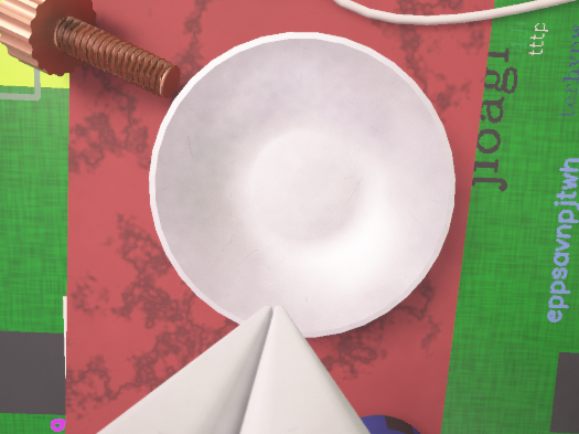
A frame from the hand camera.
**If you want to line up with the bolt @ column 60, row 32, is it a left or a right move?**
Left!

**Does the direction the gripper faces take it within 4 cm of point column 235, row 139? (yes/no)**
No.

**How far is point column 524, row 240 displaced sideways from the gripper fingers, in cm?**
Estimate: 14.8 cm to the right.

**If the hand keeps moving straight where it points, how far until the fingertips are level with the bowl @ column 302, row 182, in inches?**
4.9 in forward.

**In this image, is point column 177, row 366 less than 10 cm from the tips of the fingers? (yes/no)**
No.

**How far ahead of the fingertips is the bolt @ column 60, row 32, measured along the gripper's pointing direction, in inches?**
3.9 in in the pointing direction.

